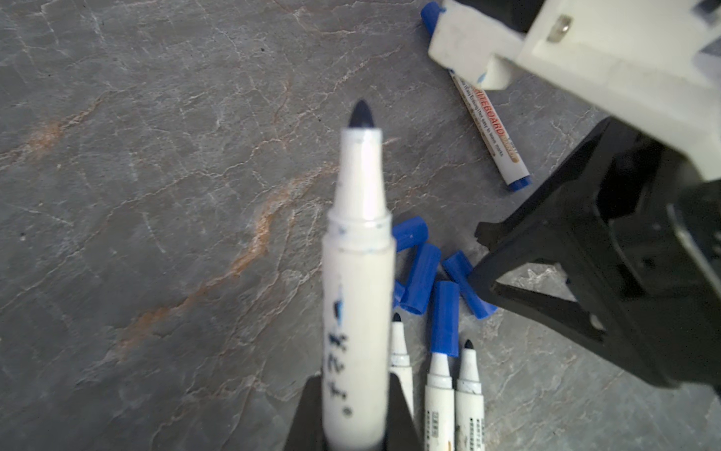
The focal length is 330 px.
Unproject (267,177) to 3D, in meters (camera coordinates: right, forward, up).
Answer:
(-0.051, 0.180, 0.025)

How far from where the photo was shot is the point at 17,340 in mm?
134

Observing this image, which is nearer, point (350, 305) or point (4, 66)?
point (350, 305)

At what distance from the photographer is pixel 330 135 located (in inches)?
7.77

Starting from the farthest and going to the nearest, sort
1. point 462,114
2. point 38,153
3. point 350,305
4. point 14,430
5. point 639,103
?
point 462,114 > point 38,153 > point 14,430 > point 639,103 > point 350,305

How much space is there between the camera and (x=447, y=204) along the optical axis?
207 millimetres

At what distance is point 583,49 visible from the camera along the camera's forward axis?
9.6 cm

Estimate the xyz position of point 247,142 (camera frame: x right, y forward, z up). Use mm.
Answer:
(-63, 182, 43)

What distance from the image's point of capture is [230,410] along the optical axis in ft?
0.49

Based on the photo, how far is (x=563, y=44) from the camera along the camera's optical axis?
9.7 centimetres

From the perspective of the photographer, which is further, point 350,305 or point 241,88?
point 241,88

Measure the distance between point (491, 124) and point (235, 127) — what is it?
0.16 meters

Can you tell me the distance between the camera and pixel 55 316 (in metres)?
0.14

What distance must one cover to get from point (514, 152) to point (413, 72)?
0.270 ft

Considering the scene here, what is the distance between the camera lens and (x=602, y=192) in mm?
108

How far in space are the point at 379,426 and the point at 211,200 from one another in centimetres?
13.8

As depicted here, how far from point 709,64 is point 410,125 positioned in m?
0.14

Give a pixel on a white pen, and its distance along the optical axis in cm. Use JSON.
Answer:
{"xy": [359, 244], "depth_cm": 5.7}
